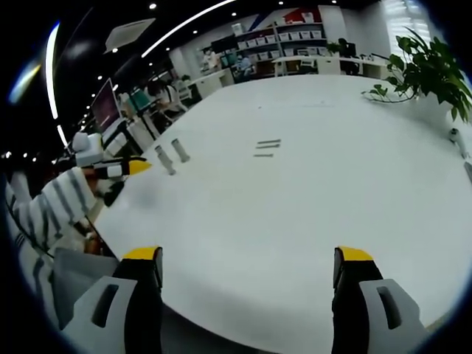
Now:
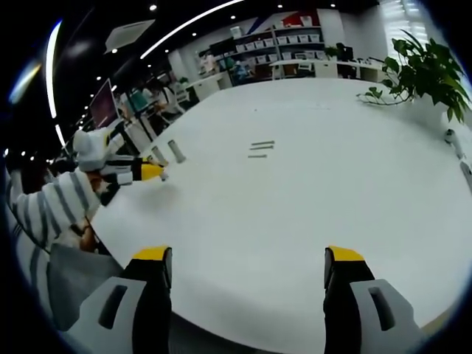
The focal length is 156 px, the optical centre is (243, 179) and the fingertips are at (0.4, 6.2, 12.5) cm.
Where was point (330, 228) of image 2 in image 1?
[335, 228]
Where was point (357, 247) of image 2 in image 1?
[364, 247]
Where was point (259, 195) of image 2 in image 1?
[266, 195]
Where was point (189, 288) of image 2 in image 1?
[190, 287]
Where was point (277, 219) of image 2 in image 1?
[284, 220]
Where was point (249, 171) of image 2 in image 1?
[255, 170]
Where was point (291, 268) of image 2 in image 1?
[298, 269]
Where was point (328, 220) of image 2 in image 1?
[334, 219]
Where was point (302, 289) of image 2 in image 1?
[308, 290]
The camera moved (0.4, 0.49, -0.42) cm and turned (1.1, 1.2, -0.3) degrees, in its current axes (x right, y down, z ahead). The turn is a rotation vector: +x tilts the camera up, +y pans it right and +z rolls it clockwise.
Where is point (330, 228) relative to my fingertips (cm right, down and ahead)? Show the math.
Same point in image 1: (335, 228)
Lens distortion: too large to triangulate
Estimated depth ≈ 17.3 cm
Right of the camera ≈ 11.3 cm
Down from the camera ≈ 6.4 cm
From the fingertips = (right, down, depth) − fingertips = (11.3, 6.4, 17.3) − (0.4, 6.2, 12.5) = (10.9, 0.2, 4.8) cm
Between the fingers? no
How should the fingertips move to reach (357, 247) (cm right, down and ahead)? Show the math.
Same point in image 1: (364, 247)
Lens distortion: too large to triangulate
Estimated depth ≈ 14.2 cm
Right of the camera ≈ 14.1 cm
Down from the camera ≈ 8.4 cm
From the fingertips = (right, down, depth) − fingertips = (14.1, 8.4, 14.2) − (0.4, 6.2, 12.5) = (13.7, 2.2, 1.7) cm
Between the fingers? no
